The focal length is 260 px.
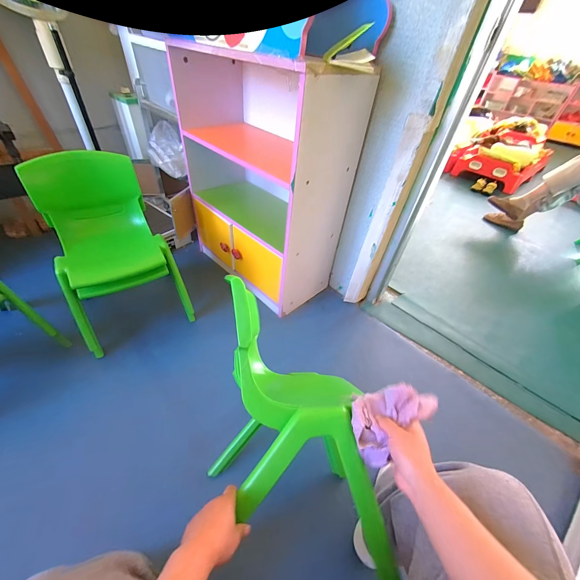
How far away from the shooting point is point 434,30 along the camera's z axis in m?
0.588

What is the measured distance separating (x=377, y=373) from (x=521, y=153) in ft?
7.229

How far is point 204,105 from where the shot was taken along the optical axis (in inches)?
37.38

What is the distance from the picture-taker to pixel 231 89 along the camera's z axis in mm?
967

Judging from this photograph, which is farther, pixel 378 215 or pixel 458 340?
pixel 458 340

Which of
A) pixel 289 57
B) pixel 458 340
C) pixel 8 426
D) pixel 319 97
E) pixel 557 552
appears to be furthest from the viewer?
pixel 458 340

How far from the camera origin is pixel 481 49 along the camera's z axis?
23.66 inches

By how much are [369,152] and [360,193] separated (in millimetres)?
129

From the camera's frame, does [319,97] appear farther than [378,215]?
No

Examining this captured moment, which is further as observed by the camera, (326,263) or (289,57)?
(326,263)

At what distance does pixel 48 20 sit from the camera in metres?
0.861

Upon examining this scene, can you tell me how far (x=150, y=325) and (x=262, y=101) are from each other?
0.935 meters

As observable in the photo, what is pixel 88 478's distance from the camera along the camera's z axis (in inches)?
34.01

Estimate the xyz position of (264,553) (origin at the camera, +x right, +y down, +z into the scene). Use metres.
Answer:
(-0.054, 0.571, 0.574)

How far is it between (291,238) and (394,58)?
0.521 m

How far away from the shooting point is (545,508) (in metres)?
0.660

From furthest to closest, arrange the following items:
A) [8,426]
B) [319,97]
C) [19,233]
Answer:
[19,233] > [8,426] > [319,97]

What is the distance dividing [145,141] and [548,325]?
1.962 meters

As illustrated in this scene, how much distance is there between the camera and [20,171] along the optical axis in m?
0.664

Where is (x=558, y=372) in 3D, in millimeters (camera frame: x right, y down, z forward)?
(1057, 325, 1042)

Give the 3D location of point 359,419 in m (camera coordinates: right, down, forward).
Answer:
(0.107, 0.199, 0.407)

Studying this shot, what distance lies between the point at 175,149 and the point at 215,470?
1216 millimetres

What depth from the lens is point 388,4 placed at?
0.596 metres
